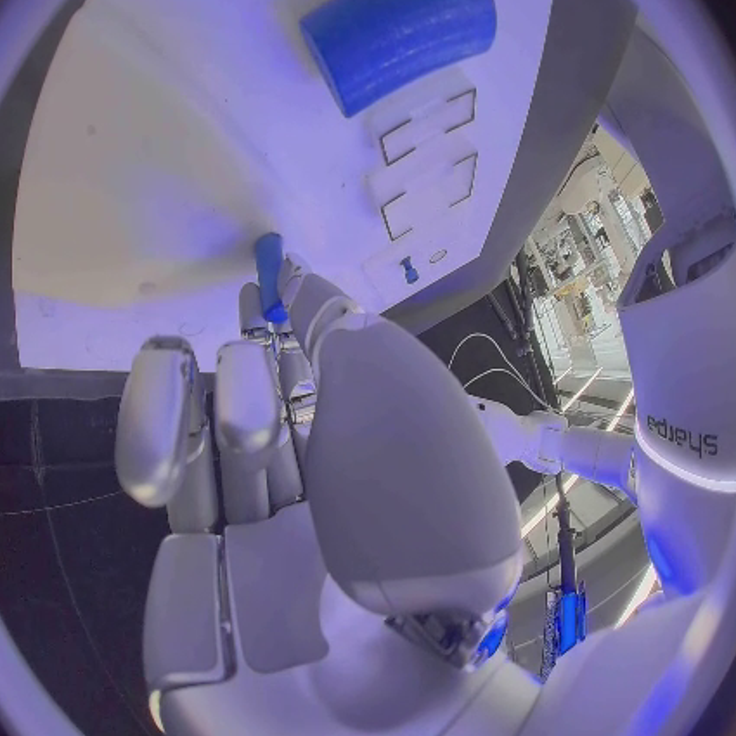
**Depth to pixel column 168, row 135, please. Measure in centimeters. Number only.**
5.0

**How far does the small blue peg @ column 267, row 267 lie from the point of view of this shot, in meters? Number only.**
0.115

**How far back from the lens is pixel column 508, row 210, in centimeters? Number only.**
24.0

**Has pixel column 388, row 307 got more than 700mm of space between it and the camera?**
nope

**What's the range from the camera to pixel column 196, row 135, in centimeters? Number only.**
5.8

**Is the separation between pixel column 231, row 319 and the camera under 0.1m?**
nope

